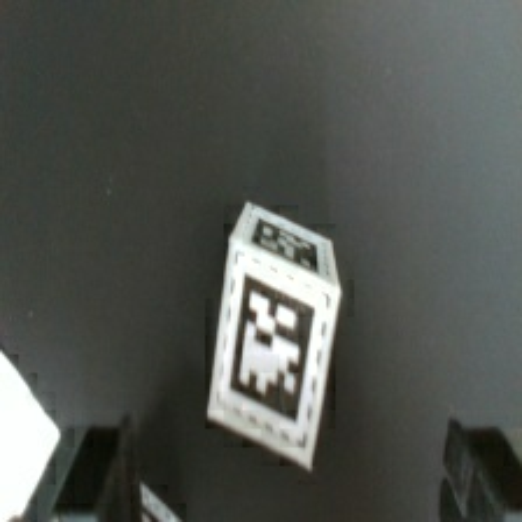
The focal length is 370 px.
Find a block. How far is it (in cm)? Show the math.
Pixel: (280, 290)
Edge pixels: (219, 328), (333, 343)
Size in pixels = √((333 − 219)² + (343 − 328)²) = 115 px
True size ≈ 3.1 cm
Depth = focal length × true size ÷ size in pixels = 370 × 3.1 ÷ 115 = 10.0 cm
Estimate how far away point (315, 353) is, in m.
0.101
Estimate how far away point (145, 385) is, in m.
0.140
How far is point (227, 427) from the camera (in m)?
0.139
